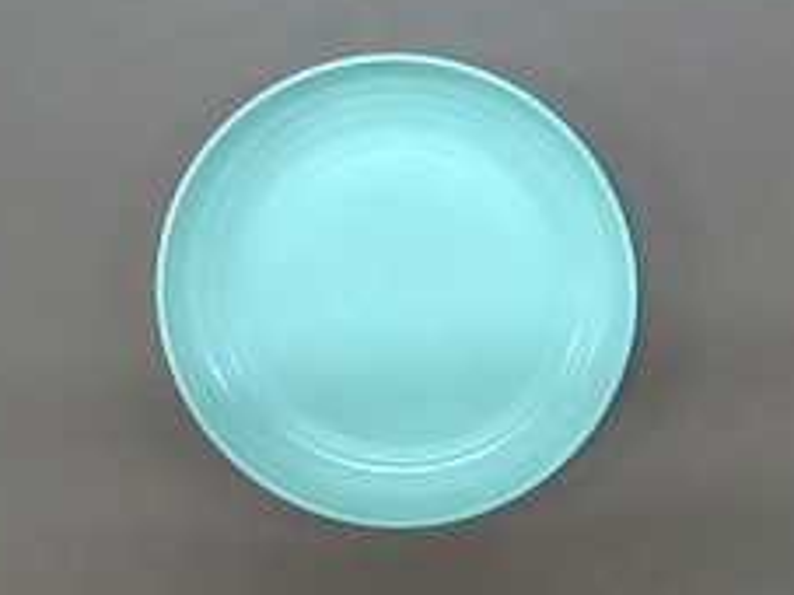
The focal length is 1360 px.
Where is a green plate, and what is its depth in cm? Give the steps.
Position in the image: (397, 250)
Edge pixels: (159, 292), (634, 292)
Span in pixels = 634 - 159 = 475 px
True span ~ 19.6 cm
Depth = focal length * true span / span in pixels = 1360 * 19.6 / 475 = 56.1 cm
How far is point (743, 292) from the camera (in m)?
0.58
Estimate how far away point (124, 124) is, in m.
0.57
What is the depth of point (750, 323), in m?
0.58
